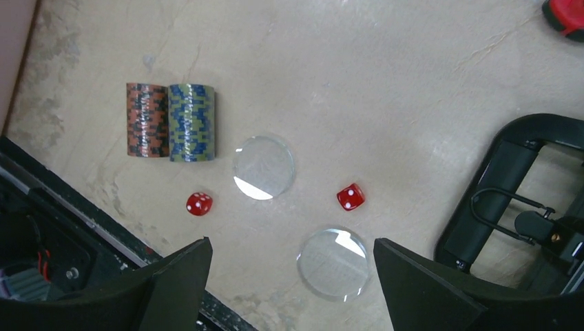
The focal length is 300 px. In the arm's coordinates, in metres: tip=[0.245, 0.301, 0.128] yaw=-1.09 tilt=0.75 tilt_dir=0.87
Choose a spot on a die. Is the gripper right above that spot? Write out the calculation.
Die: pixel (350, 196)
Where the gripper would land: (338, 203)
Offset right in the image ≈ 0.014 m
Offset up in the image ≈ 0.009 m
Image right, in the arm's axes = (cos(yaw), sin(yaw)) = (cos(-1.09), sin(-1.09)) = (0.462, -0.887)
Image up, in the arm's axes = (-sin(yaw), cos(yaw)) = (0.887, 0.462)
Move = offset right · image right + offset up · image up = 0.014 · (0.462, -0.887) + 0.009 · (0.887, 0.462) = (0.014, -0.008) m
Target = tip + move = (0.245, 0.301) + (0.014, -0.008) = (0.259, 0.293) m
Distance to move = √(0.014² + (-0.008)²) = 0.016 m
Lined up (within 0.02 m)? 0.016 < 0.02, so yes
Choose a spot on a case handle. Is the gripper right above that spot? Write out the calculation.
Case handle: pixel (503, 179)
Where the gripper would land: (338, 203)
Offset right in the image ≈ 0.117 m
Offset up in the image ≈ 0.026 m
Image right, in the arm's axes = (cos(yaw), sin(yaw)) = (cos(-1.09), sin(-1.09)) = (0.462, -0.887)
Image up, in the arm's axes = (-sin(yaw), cos(yaw)) = (0.887, 0.462)
Move = offset right · image right + offset up · image up = 0.117 · (0.462, -0.887) + 0.026 · (0.887, 0.462) = (0.077, -0.092) m
Target = tip + move = (0.245, 0.301) + (0.077, -0.092) = (0.322, 0.209) m
Distance to move = √(0.077² + (-0.092)²) = 0.120 m
Lined up (within 0.02 m)? 0.120 ≥ 0.02, so no
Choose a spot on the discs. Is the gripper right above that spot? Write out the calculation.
Discs: pixel (332, 262)
Where the gripper would land: (338, 203)
Offset right in the image ≈ -0.004 m
Offset up in the image ≈ -0.053 m
Image right, in the arm's axes = (cos(yaw), sin(yaw)) = (cos(-1.09), sin(-1.09)) = (0.462, -0.887)
Image up, in the arm's axes = (-sin(yaw), cos(yaw)) = (0.887, 0.462)
Move = offset right · image right + offset up · image up = -0.004 · (0.462, -0.887) + (-0.053) · (0.887, 0.462) = (-0.049, -0.021) m
Target = tip + move = (0.245, 0.301) + (-0.049, -0.021) = (0.196, 0.280) m
Distance to move = √((-0.049)² + (-0.021)²) = 0.053 m
Lined up (within 0.02 m)? 0.053 ≥ 0.02, so no
